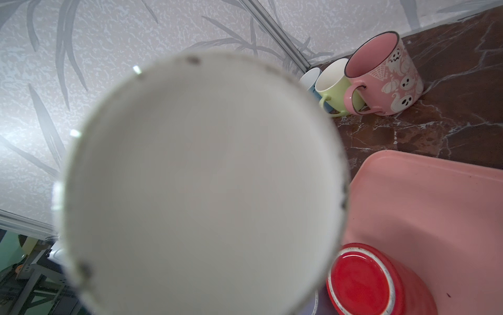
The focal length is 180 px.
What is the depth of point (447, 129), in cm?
27.4
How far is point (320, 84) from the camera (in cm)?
43.6
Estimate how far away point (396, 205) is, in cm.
27.6
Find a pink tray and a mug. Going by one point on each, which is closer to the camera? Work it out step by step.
Pink tray: at (427, 206), depth ≈ 24.9 cm
Mug: at (380, 71), depth ≈ 29.1 cm
Compare the depths: 24.9 < 29.1
Closer: pink tray
